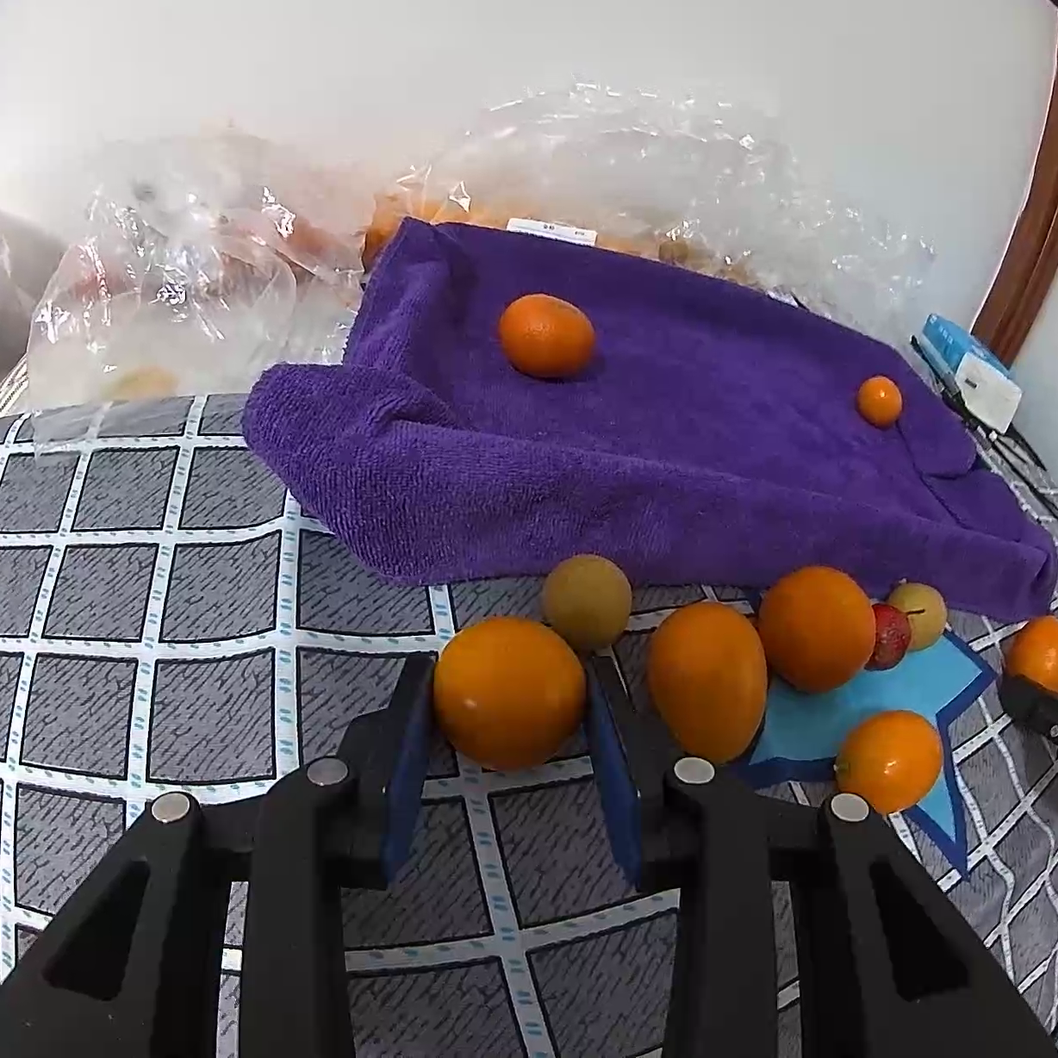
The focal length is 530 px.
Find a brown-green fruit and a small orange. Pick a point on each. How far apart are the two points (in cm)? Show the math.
Brown-green fruit: pixel (588, 602), depth ~ 13.2 cm
Small orange: pixel (890, 759), depth ~ 10.7 cm
Offset in the image plane ~ 9.5 cm
Depth offset = 13.2 - 10.7 = 2.5 cm
Total distance = sqrt(offset in the image plane**2 + depth offset**2) = sqrt(9.5**2 + 2.5**2) = 9.8 cm
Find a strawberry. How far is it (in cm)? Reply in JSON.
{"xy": [893, 634], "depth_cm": 14.2}
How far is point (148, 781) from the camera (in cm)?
9.5
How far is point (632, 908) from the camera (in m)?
0.097
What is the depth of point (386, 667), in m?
0.128
